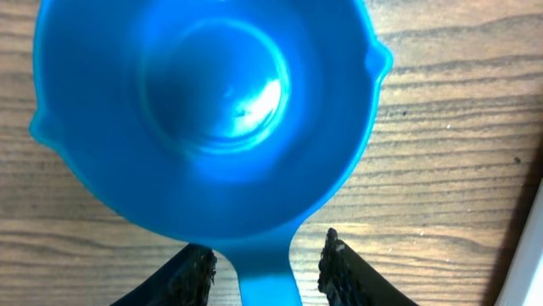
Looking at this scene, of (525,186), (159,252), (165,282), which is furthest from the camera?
(525,186)

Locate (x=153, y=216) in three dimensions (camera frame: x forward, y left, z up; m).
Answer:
(0.077, 0.033, -0.018)

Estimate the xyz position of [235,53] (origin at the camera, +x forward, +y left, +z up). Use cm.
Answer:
(10.9, 1.5, 4.0)

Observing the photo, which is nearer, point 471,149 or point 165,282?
point 165,282

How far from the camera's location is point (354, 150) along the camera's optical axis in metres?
0.085

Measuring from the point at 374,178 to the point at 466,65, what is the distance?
0.069m

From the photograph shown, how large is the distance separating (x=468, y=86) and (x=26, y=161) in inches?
7.94

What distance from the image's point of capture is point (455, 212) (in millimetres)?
149

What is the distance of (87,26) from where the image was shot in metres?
0.079

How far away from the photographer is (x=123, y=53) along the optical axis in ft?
0.305

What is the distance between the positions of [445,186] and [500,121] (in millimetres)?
42

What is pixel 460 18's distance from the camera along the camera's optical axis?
0.124m

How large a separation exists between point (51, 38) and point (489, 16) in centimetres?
17.0

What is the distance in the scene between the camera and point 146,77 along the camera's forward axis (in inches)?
4.07

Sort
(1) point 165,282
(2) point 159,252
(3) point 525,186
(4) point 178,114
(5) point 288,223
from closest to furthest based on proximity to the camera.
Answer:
(1) point 165,282 < (5) point 288,223 < (4) point 178,114 < (2) point 159,252 < (3) point 525,186

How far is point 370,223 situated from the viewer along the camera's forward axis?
143mm

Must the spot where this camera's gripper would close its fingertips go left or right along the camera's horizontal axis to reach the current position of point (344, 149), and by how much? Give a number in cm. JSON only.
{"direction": "right", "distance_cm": 2.4}

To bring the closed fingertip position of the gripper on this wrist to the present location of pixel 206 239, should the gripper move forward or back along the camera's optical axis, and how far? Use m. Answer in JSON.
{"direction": "back", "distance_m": 0.018}

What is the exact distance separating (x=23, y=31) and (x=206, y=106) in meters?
0.073

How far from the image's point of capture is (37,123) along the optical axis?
6.5 cm

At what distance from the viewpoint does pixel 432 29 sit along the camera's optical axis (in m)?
0.123

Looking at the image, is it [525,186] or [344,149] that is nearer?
[344,149]

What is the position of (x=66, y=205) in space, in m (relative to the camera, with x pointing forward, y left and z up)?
(0.120, 0.090, -0.023)

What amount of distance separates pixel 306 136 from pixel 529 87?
0.122 m

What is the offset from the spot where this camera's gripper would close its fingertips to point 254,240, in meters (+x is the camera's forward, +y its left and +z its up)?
(-0.015, 0.004, 0.009)

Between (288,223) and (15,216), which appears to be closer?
(288,223)

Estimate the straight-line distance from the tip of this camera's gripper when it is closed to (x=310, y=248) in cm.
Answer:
5.3
